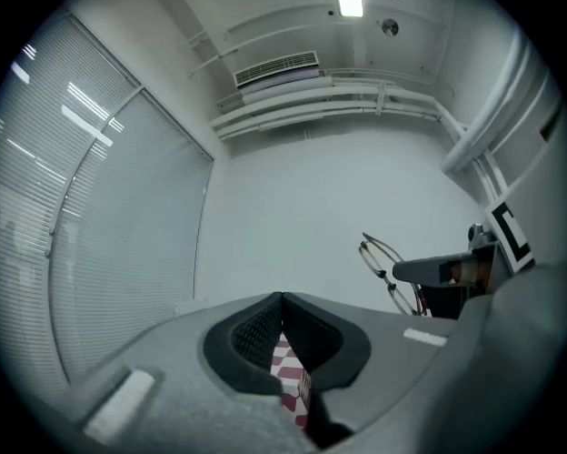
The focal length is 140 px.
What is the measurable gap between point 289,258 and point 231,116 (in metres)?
1.610

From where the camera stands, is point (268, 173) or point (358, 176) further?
point (268, 173)

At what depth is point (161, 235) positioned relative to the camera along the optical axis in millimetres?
803

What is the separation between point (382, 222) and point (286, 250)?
2.905 ft

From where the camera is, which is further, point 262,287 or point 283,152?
point 283,152

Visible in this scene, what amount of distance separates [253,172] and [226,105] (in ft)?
3.415

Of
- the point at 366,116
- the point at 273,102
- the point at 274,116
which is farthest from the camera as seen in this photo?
the point at 366,116

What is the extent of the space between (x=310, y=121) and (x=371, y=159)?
96.3 cm

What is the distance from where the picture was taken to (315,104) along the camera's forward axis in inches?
44.59

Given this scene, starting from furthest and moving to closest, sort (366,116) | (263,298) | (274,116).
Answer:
(366,116) → (274,116) → (263,298)

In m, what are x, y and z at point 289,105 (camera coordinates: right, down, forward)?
(0.068, -1.320, 1.214)

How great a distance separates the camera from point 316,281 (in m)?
1.074

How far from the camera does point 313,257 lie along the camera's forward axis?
113.2cm

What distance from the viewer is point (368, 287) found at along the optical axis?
0.963 metres

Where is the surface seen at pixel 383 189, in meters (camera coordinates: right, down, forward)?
(0.958, -0.357, 1.122)

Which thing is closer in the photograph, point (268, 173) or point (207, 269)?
point (207, 269)

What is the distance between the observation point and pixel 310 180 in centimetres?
132.3

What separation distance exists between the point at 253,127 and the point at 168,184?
110.0 centimetres

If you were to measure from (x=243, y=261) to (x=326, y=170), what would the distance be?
1224 mm

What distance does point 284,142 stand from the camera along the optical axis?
1545 mm

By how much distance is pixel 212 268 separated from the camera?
1.267m

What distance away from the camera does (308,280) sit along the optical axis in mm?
1091

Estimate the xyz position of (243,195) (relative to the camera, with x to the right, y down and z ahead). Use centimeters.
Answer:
(-45.0, -35.6, 147.3)
